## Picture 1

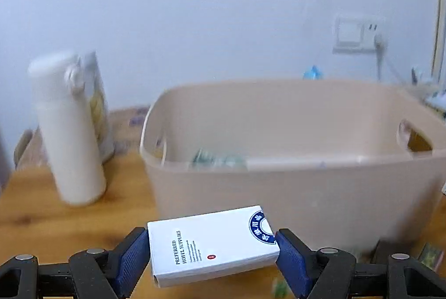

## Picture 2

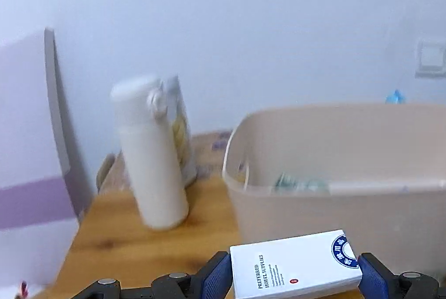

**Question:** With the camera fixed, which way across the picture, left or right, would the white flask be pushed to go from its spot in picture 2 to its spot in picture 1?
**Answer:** left

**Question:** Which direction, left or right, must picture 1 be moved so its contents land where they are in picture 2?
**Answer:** right

